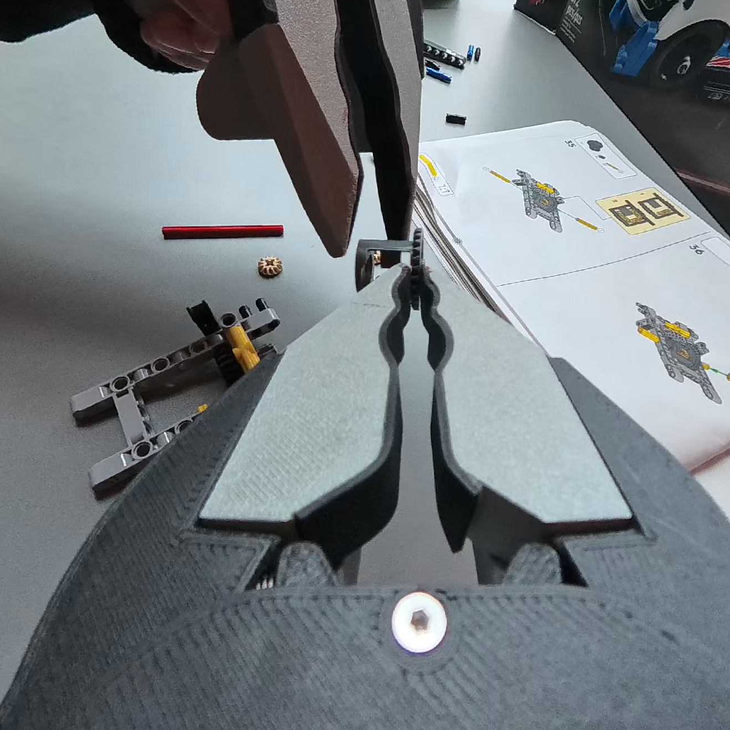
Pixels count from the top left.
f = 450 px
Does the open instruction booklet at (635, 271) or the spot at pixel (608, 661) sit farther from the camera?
The open instruction booklet at (635, 271) is deeper.
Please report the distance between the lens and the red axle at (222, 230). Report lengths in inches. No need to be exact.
Somewhere near 10 in.
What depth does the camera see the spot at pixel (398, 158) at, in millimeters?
The depth is 152 mm.
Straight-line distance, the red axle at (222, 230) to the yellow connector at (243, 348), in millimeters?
About 94 mm apart.
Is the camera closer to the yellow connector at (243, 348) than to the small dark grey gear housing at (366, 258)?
Nope.
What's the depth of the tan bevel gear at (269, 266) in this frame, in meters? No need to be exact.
Looks like 0.24 m.
